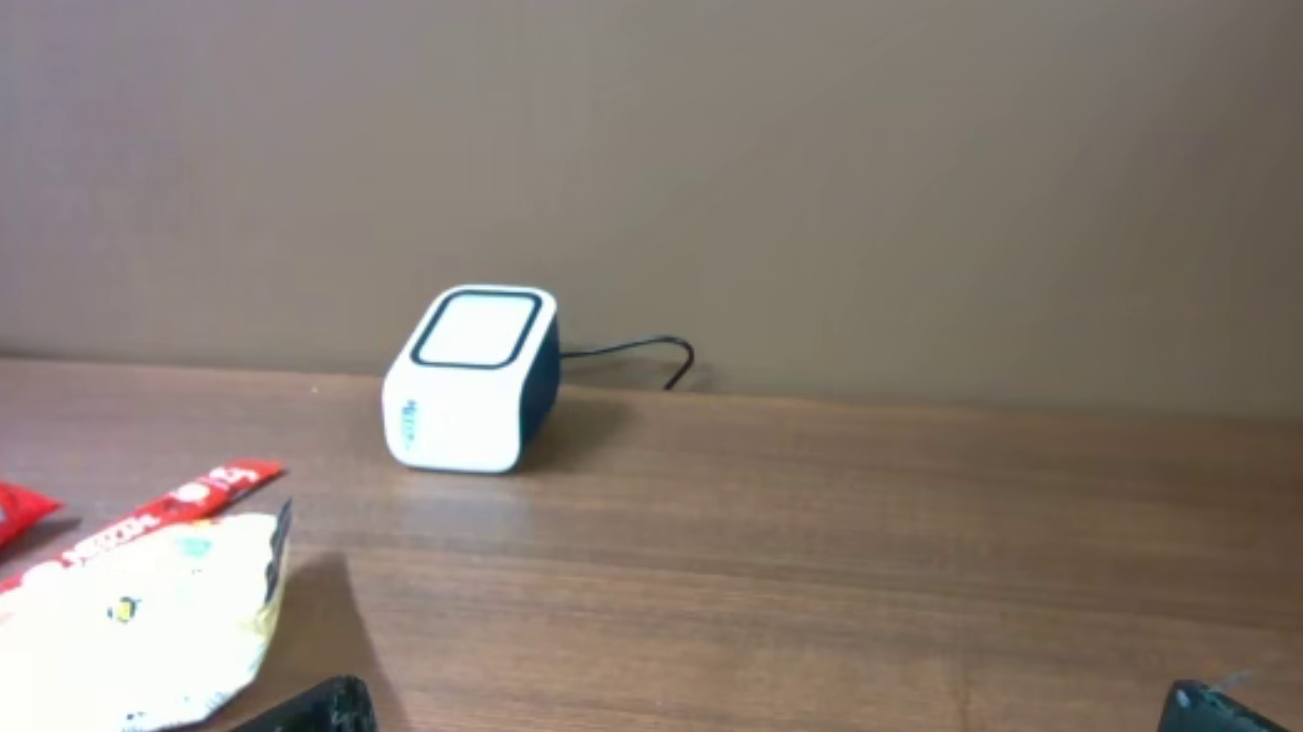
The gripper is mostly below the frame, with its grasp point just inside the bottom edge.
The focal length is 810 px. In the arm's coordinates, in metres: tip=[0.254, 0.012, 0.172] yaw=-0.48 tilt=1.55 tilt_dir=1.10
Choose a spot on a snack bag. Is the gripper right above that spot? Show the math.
Snack bag: at (128, 645)
Spot straight below the gripper: below the picture
Error right in the picture ≈ -0.244 m
Error up in the picture ≈ 0.168 m
Picture right, in the arm's axes = (cos(yaw), sin(yaw)) = (cos(-0.48), sin(-0.48)) = (0.887, -0.462)
Picture up, in the arm's axes = (-sin(yaw), cos(yaw)) = (0.462, 0.887)
Move = error right × picture right + error up × picture up = -0.244 × (0.887, -0.462) + 0.168 × (0.462, 0.887) = (-0.139, 0.262) m
Goal = tip + move = (0.254, 0.012) + (-0.139, 0.262) = (0.115, 0.274) m
Length of the move = √((-0.139)² + 0.262²) = 0.297 m
Lined up (within 0.02 m)? 0.297 ≥ 0.02, so no
